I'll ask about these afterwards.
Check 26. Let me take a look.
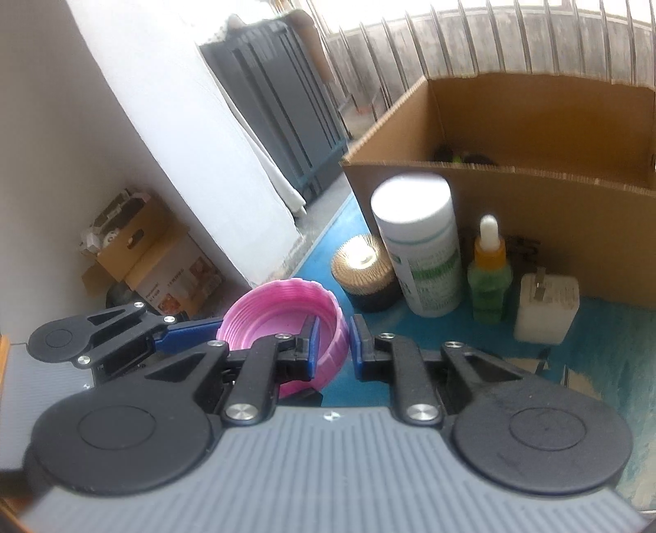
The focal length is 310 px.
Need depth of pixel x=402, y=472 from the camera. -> Roughly 43 millimetres from the viewpoint.
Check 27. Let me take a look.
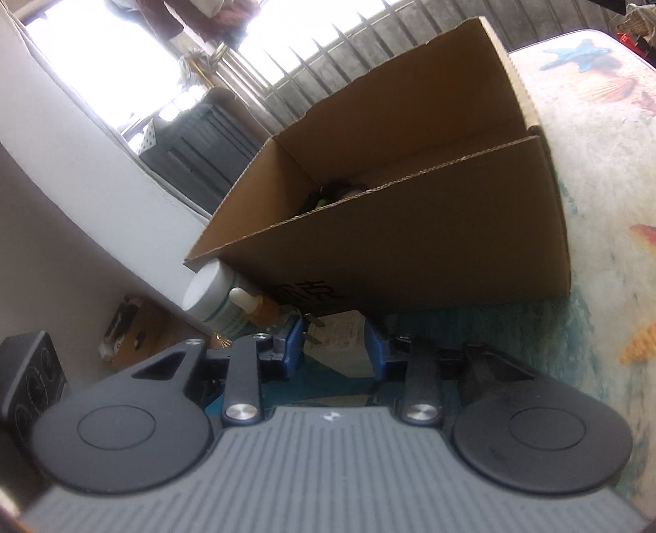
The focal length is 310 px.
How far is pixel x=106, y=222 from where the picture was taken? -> 786 millimetres, roughly.
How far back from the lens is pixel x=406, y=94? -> Estimated at 300 millimetres.
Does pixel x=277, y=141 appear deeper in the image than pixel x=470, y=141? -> Yes
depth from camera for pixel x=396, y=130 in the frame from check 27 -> Around 345 millimetres.
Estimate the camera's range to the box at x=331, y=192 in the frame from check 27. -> Its depth is about 451 millimetres.
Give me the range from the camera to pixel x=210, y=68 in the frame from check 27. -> The camera is 1790 millimetres from pixel x=210, y=68 in the frame from check 27.
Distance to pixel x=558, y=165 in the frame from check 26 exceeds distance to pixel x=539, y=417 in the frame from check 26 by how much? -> Pixel x=558, y=165 in the frame from check 26 is farther by 262 millimetres.
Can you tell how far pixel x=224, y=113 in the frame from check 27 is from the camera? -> The depth is 1240 millimetres.
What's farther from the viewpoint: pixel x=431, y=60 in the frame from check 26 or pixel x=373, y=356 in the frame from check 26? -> Probably pixel x=431, y=60 in the frame from check 26.
